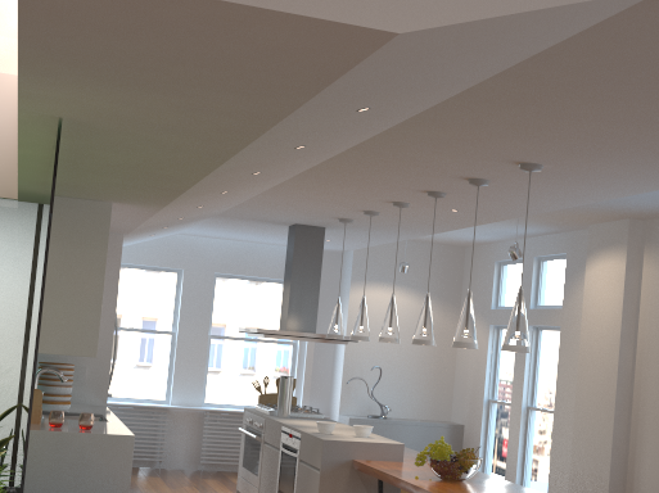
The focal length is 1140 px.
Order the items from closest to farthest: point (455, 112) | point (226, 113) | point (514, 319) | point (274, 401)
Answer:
point (226, 113) → point (455, 112) → point (514, 319) → point (274, 401)

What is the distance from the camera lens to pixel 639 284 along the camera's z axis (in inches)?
355

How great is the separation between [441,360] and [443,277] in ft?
3.03

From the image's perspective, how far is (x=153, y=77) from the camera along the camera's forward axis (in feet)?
11.8

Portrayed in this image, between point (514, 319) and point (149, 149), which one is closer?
point (149, 149)

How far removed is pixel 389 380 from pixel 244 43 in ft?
31.9

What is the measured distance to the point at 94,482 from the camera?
7251mm

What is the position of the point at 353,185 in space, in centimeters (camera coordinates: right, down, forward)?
(16, -39, 739)

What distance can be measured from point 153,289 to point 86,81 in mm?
8996

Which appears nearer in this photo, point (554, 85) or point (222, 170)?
point (554, 85)

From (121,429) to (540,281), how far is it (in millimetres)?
4836

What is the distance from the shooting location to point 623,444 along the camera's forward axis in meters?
8.92

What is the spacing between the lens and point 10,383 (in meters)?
7.80

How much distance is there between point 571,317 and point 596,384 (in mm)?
1002

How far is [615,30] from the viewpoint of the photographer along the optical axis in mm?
3432

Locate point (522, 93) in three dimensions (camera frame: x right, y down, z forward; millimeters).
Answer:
(744, -593, 4375)

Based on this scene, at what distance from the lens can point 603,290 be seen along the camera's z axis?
9.33 meters

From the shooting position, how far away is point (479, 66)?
3781 mm

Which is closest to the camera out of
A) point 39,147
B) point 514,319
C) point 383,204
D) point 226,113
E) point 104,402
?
point 226,113

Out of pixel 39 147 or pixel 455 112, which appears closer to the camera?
pixel 455 112

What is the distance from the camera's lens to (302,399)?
501 inches

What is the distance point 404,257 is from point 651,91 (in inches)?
337

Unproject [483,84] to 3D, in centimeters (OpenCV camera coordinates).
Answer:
(58, -61, 430)
